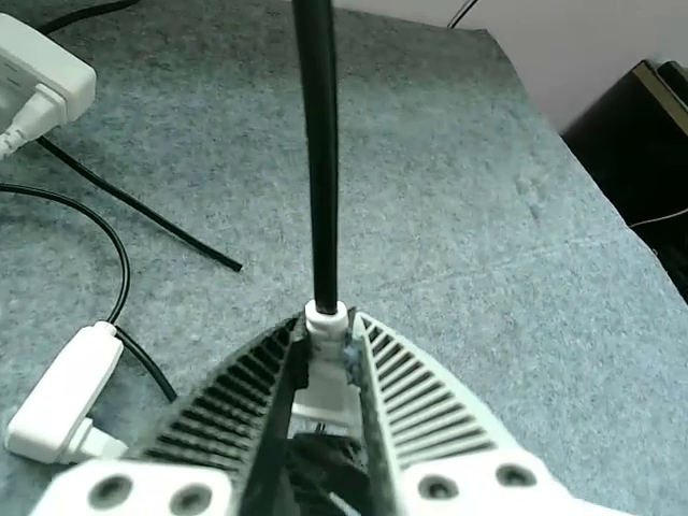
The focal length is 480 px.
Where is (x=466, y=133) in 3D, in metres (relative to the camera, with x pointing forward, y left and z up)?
(0.487, -0.122, 0.124)

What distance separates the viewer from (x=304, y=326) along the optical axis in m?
0.13

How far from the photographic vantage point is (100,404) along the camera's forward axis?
0.21 meters

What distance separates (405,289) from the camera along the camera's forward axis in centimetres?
33.4

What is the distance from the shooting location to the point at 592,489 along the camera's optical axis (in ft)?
1.04

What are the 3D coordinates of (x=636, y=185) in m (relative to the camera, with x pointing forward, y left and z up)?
(1.145, -0.689, 0.170)

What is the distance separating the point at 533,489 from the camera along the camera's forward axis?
73mm

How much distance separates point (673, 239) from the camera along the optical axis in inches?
44.24

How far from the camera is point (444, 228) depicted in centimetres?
39.0

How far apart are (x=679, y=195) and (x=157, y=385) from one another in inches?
47.95

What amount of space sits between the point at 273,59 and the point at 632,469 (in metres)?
0.42

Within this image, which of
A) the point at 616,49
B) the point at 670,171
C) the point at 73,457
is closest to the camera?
the point at 73,457

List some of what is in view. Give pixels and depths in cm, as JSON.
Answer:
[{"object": "white held plug", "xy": [324, 390], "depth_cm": 13.3}, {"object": "white block", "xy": [63, 397], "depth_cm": 18.3}]

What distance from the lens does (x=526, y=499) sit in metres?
0.07

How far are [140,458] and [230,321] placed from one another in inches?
7.26

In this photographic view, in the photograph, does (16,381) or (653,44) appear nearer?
(16,381)

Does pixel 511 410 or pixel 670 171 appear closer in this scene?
pixel 511 410

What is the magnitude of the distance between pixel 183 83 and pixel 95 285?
0.17 metres
